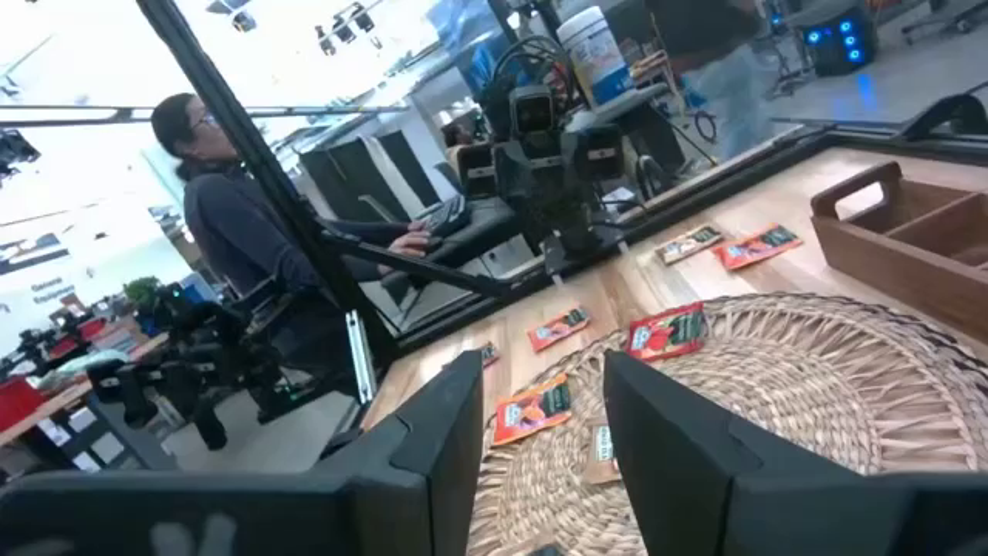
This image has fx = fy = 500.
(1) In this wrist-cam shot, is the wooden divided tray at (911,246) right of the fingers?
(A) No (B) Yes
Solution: (B)
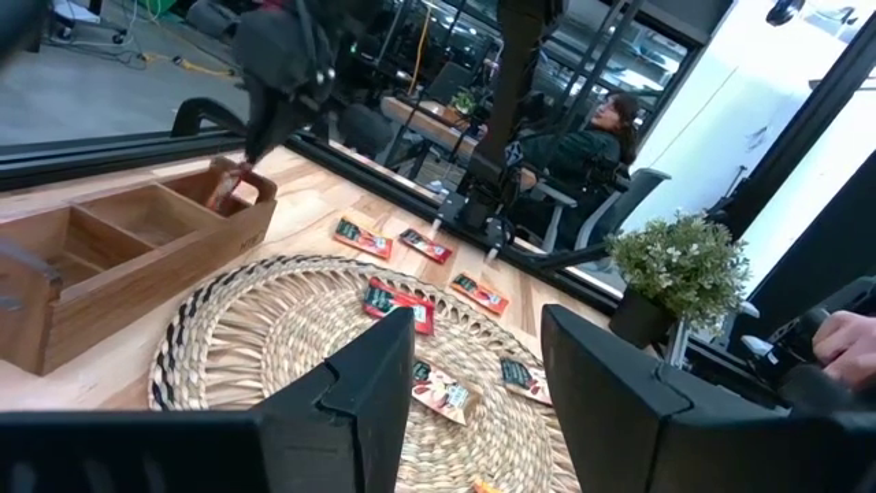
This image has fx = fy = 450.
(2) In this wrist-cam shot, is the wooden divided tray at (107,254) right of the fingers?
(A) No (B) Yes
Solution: (A)
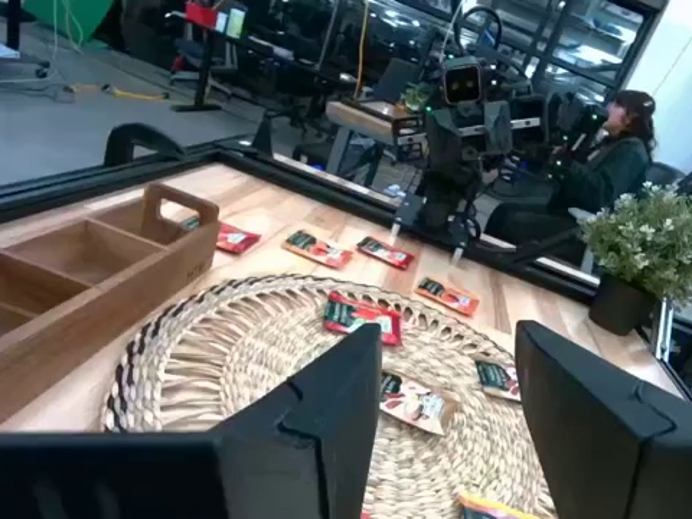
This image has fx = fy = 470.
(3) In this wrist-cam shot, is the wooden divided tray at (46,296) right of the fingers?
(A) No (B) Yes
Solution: (A)
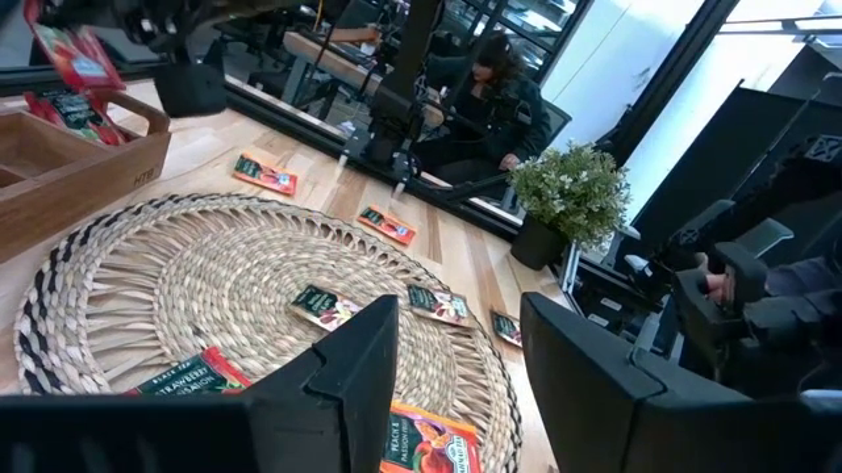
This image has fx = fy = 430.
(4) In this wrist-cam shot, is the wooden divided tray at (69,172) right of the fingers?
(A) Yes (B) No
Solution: (B)
